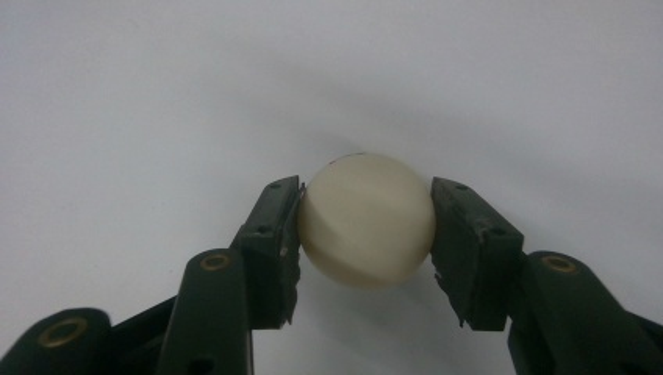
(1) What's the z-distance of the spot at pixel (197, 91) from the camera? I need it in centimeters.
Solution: About 17.0cm.
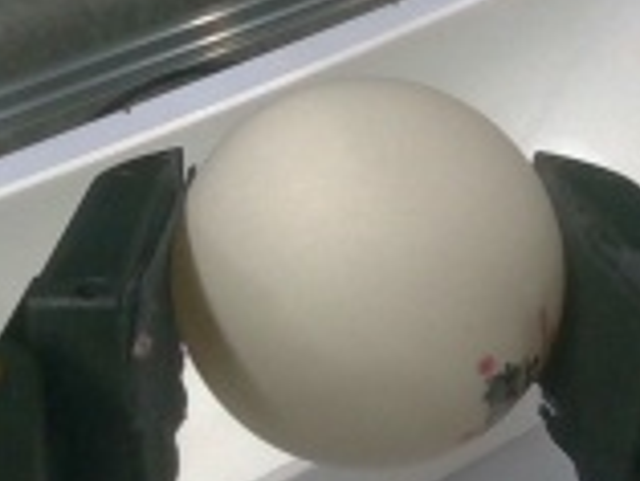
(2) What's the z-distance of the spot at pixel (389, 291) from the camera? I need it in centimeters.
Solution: About 7.6cm.
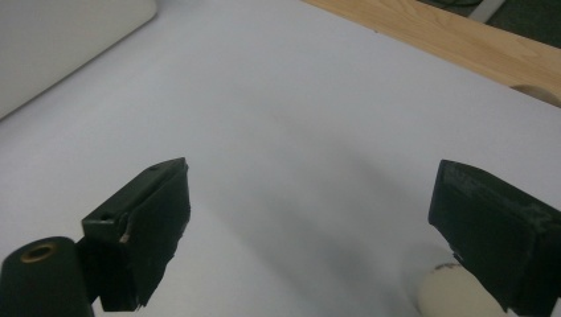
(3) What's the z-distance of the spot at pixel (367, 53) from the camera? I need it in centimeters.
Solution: About 28.0cm.
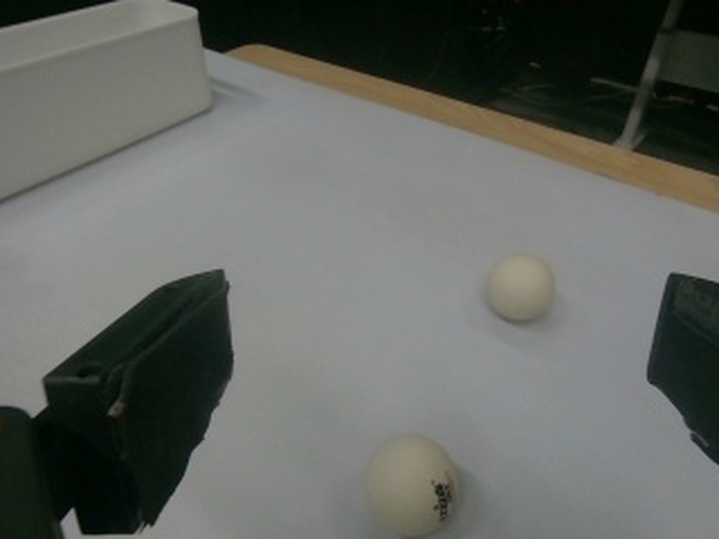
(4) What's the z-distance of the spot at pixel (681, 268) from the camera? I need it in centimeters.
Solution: About 32.3cm.
